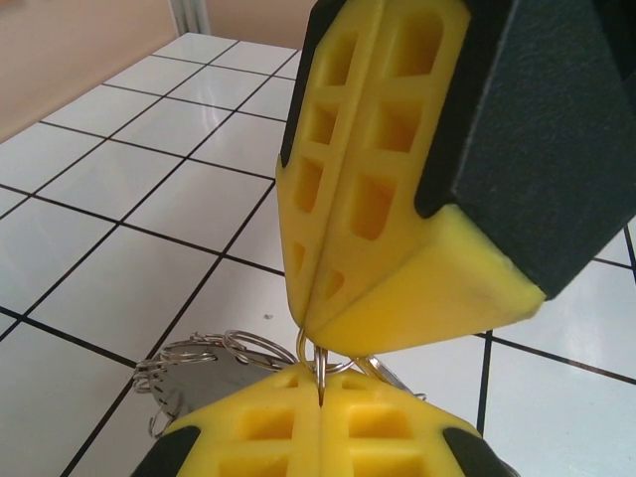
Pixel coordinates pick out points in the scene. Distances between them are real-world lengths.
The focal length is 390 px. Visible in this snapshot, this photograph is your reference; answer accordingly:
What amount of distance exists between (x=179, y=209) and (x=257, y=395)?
11.59 inches

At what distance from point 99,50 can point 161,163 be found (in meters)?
0.27

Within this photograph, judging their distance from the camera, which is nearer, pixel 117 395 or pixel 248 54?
pixel 117 395

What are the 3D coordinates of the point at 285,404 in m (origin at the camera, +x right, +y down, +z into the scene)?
(-0.006, 0.030, 0.072)

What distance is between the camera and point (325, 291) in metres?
0.07

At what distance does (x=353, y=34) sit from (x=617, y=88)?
0.04m

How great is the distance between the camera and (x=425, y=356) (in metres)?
0.25

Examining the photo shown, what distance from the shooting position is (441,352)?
250mm

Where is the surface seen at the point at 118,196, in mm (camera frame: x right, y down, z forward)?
(-179, -40, 354)

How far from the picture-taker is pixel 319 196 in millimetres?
72

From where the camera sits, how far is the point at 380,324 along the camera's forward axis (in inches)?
2.67

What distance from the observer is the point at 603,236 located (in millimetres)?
66

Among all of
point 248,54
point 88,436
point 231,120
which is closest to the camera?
point 88,436

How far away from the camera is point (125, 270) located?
296mm

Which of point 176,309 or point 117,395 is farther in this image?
point 176,309

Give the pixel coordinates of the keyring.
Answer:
(194, 382)

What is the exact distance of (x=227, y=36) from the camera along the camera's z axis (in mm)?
674

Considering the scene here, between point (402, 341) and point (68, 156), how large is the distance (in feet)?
1.42
